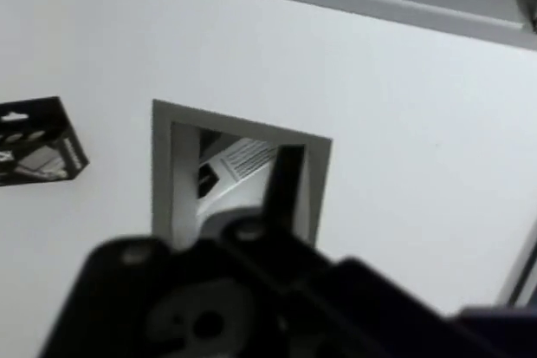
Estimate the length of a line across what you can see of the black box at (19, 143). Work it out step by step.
Physical size ≈ 7.6 cm
Edge pixels: (14, 101), (24, 183)
Size in pixels = √((24 - 14)² + (183 - 101)²) = 83 px
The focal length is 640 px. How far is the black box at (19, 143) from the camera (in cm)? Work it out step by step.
Distance from the camera = focal length · physical size / size in pixels = 640 · 7.6 / 83 = 58.6 cm
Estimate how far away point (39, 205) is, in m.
0.633
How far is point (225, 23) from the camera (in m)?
0.516
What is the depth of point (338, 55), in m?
0.514
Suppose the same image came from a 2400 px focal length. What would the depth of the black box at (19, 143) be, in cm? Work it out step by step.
Distance from the camera = focal length · physical size / size in pixels = 2400 · 7.6 / 83 = 219.8 cm
